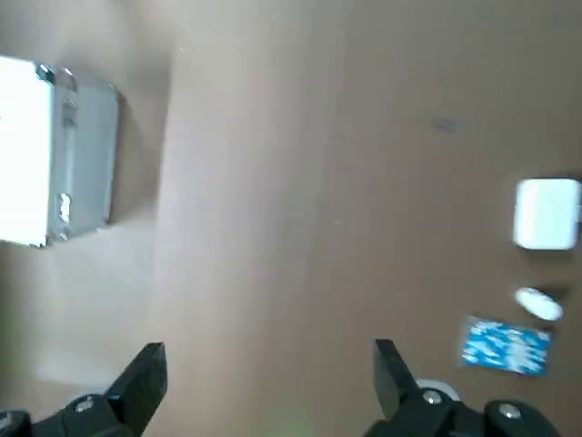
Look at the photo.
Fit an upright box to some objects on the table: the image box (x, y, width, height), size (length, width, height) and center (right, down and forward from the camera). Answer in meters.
1. white oval object: [516, 288, 47, 33]; [0.040, 0.034, 0.057]; [0.396, 0.135, 0.559] m

